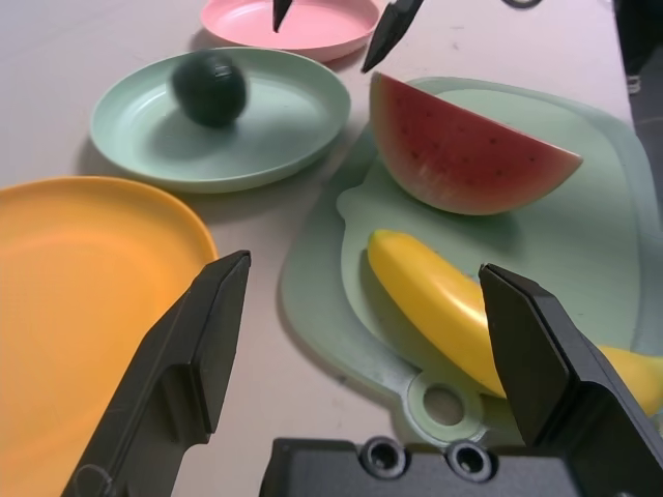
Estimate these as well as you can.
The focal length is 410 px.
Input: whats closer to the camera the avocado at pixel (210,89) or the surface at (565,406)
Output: surface at (565,406)
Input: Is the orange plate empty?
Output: Yes, nothing is seen on the visible part of the orange plate.
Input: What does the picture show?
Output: A gripper's dark jaws reach over a table with a yellow banana and a watermelon slice on a pale green cutting board, beside orange, green and pink plates, with a dark green round object on the green plate.
